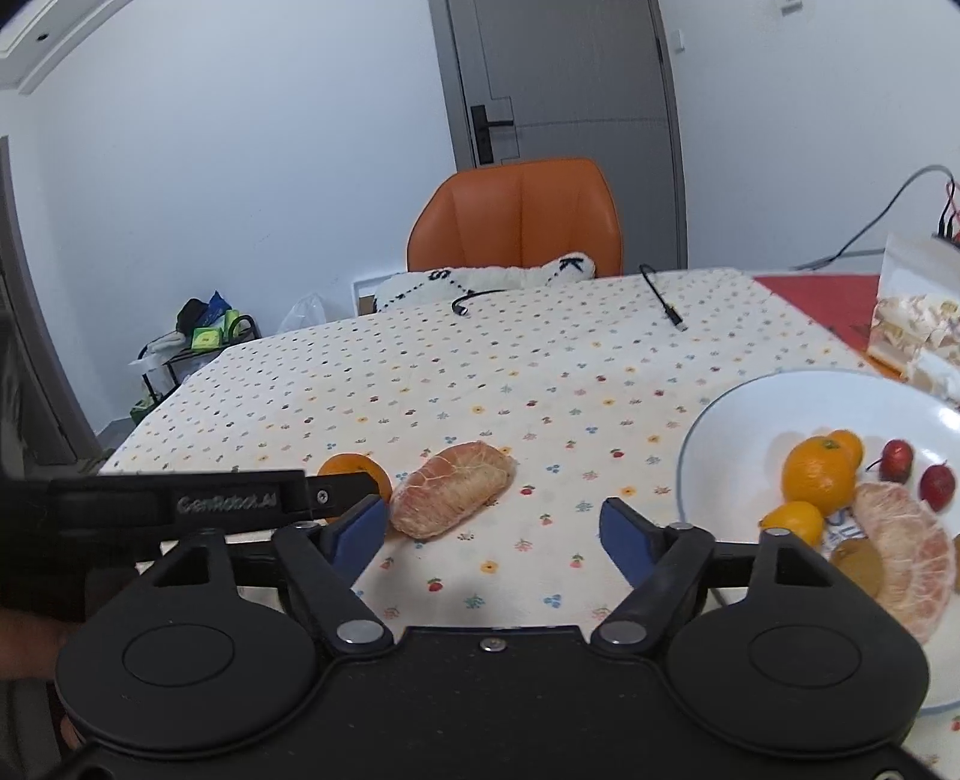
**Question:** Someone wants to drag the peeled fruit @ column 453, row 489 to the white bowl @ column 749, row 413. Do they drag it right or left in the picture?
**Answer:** right

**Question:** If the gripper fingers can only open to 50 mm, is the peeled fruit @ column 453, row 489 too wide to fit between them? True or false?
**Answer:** False

